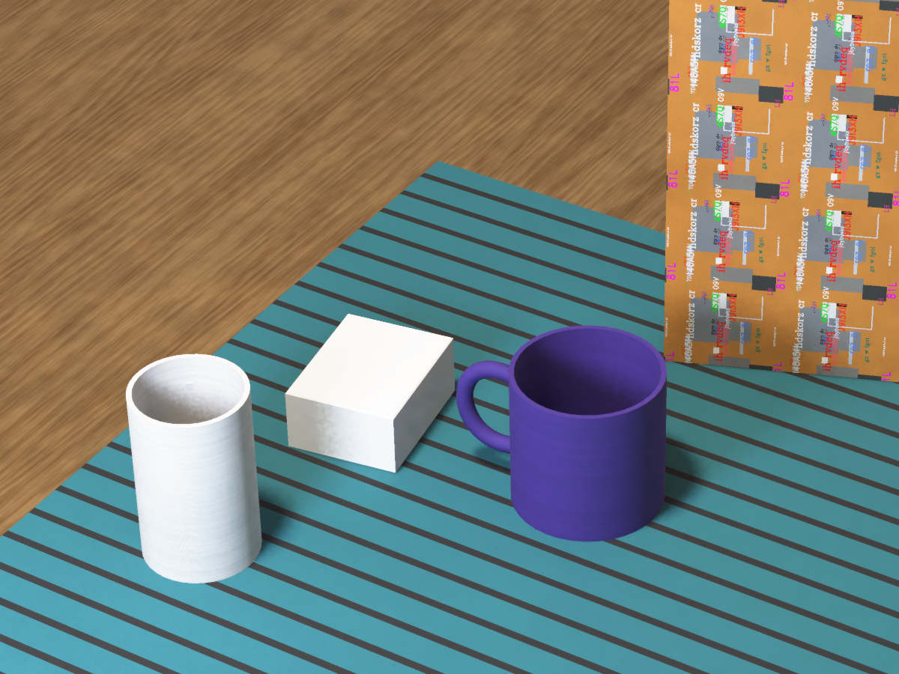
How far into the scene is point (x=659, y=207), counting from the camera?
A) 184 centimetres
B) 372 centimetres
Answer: B
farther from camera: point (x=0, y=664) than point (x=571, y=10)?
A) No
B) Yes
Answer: A
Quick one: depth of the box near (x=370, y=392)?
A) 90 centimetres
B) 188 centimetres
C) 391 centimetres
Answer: B
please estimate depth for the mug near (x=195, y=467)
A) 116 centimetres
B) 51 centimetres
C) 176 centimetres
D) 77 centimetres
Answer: C
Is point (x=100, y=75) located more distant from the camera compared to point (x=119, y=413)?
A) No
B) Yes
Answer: B
